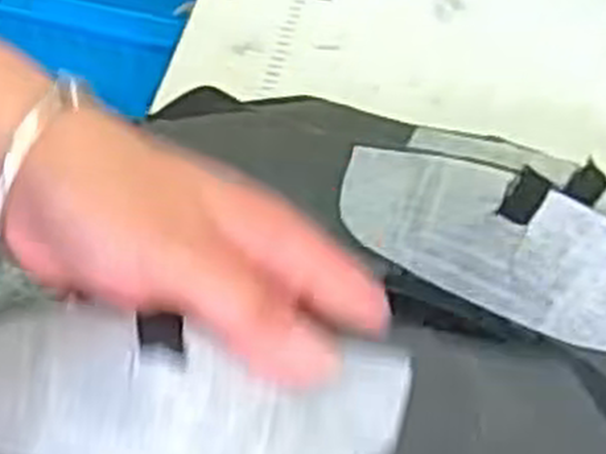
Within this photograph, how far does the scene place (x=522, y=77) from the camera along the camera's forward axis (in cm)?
54.7

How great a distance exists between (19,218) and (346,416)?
0.118 m

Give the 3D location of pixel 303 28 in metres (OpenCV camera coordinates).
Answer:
(-0.001, -0.105, 0.567)

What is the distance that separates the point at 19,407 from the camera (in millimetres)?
306

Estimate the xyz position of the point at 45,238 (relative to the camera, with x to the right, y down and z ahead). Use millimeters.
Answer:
(-80, 3, 322)

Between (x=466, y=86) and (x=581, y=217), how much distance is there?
0.119 m

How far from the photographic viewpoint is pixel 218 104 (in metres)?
0.515

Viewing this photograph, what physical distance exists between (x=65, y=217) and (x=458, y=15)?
1.040ft

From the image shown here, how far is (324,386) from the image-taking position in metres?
0.326

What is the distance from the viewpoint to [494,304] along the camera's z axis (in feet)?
1.450

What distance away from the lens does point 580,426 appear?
0.330 metres

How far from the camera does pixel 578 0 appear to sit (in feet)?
1.868

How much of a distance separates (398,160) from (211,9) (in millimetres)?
156

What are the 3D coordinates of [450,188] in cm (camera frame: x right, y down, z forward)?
(6.2, -1.6, 46.3)

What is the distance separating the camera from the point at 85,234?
312 mm

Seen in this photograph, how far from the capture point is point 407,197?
18.36 inches

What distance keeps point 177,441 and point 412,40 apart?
31.5 cm
